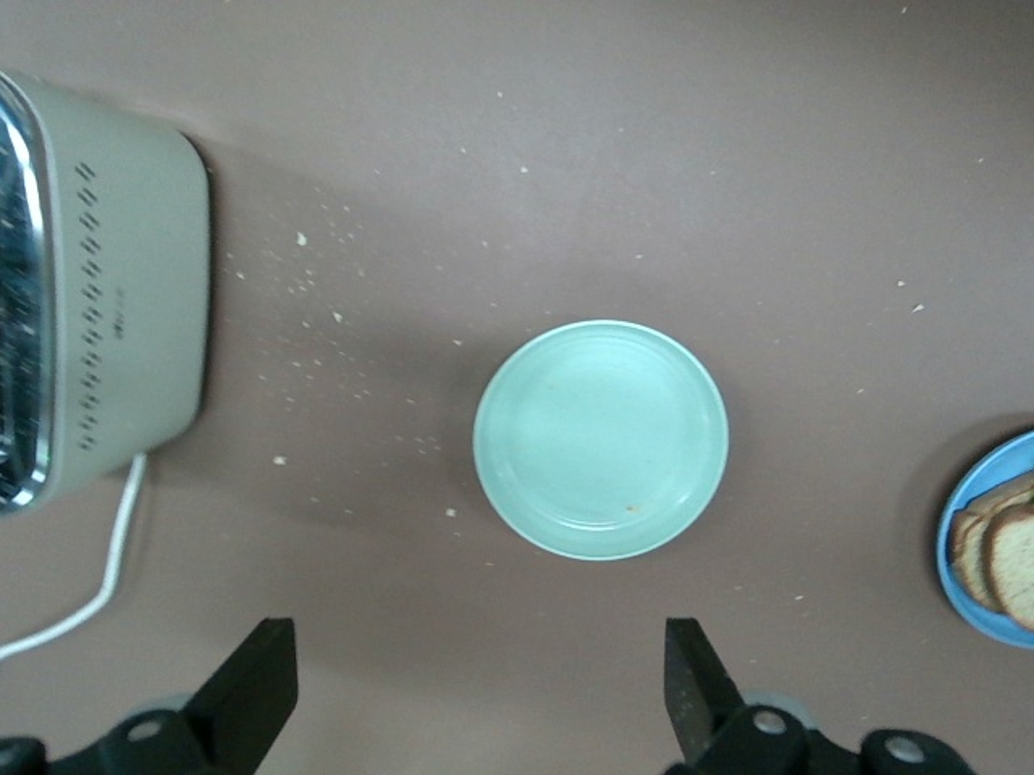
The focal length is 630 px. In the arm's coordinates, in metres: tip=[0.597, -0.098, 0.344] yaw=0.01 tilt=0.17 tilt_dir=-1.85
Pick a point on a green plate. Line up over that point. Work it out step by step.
Green plate: pixel (601, 427)
Spot straight below the gripper: (529, 364)
Offset right in the picture ~ 0.057 m
Offset up in the picture ~ -0.054 m
Picture right, in the arm's axes = (cos(yaw), sin(yaw)) = (cos(0.01), sin(0.01)) = (1.000, 0.010)
Picture up, in the arm's axes = (-sin(yaw), cos(yaw)) = (-0.010, 1.000)
Move = offset right * picture right + offset up * picture up = 0.057 * (1.000, 0.010) + (-0.054) * (-0.010, 1.000) = (0.058, -0.053) m
Target = tip + move = (0.597, -0.098) + (0.058, -0.053) = (0.655, -0.151) m
Distance to move = sqrt(0.058**2 + (-0.053)**2) = 0.079 m
Lined up already (within 0.02 m)? 0.079 >= 0.02, so no
